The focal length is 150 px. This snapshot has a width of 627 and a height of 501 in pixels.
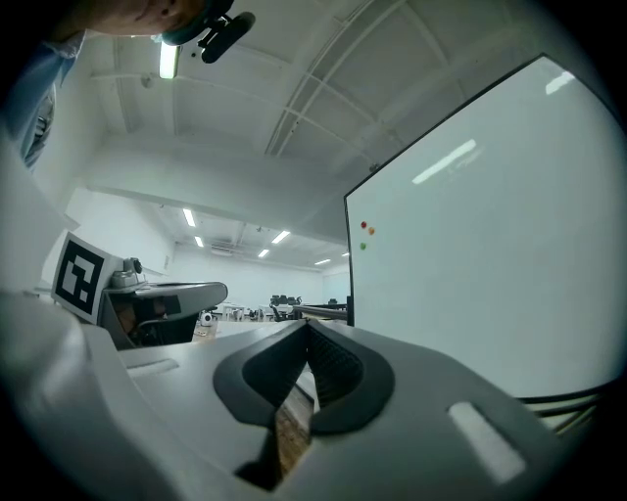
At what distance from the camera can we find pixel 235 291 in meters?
5.450

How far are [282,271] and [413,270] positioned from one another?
6.110 metres

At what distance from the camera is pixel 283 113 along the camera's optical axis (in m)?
1.589

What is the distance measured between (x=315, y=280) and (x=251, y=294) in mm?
2858

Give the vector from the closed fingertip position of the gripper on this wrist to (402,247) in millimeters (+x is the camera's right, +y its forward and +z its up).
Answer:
(326, 380, 59)

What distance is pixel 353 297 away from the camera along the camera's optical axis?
66.6 centimetres

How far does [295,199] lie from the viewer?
7.859ft

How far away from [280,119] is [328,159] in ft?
3.894

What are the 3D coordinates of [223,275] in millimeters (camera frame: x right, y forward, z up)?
(-3699, 5509, -1100)

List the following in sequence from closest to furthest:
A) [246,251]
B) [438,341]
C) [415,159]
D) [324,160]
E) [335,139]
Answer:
[438,341], [415,159], [335,139], [324,160], [246,251]

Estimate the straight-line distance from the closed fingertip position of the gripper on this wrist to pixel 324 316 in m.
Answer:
1.457

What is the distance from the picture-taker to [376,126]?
1869 mm

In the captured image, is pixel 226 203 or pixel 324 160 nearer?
pixel 226 203

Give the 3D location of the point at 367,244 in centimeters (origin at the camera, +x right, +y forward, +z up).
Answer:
(24.2, 63.8, 2.1)

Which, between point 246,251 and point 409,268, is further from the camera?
point 246,251

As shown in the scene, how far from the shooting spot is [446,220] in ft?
1.157

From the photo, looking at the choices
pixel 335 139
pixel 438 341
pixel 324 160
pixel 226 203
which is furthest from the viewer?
pixel 324 160

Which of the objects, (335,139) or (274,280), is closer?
(335,139)

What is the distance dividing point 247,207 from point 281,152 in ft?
3.795

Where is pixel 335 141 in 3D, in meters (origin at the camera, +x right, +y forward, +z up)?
(0.377, 2.208, 1.856)

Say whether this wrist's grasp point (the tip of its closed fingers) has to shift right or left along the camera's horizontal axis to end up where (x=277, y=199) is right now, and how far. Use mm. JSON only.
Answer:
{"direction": "left", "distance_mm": 558}

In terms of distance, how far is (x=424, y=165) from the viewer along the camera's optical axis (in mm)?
417

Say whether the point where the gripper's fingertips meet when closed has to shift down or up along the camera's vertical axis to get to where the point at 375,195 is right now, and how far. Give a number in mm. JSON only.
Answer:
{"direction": "up", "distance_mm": 299}

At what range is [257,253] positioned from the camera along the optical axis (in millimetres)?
6085

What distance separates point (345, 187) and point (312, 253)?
12.915 ft

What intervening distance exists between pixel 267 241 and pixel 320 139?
14.400 ft

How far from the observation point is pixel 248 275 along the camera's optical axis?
18.930 feet
